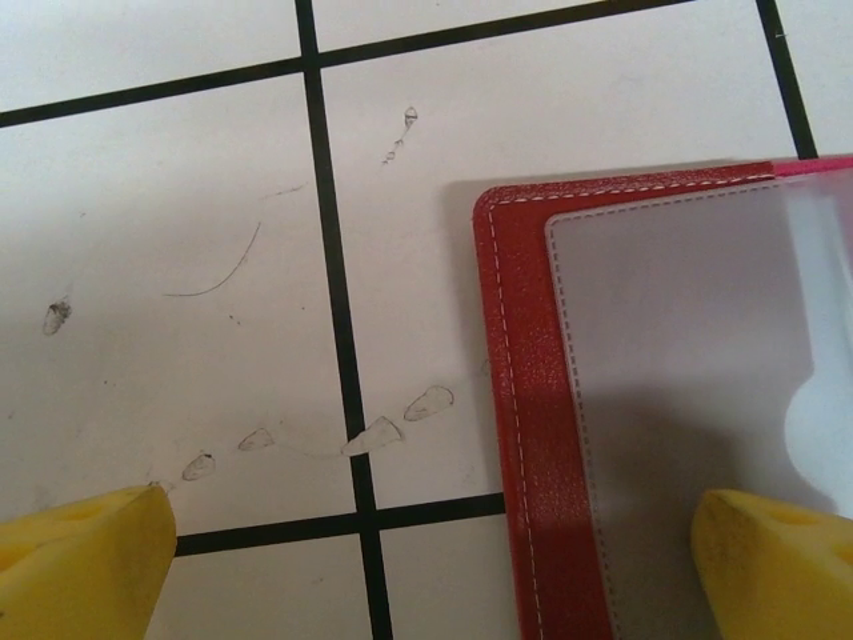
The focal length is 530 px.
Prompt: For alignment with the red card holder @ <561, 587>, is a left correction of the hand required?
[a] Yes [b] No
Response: b

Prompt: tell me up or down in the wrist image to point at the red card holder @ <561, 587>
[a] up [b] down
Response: b

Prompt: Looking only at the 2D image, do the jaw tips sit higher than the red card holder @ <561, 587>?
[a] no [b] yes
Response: b

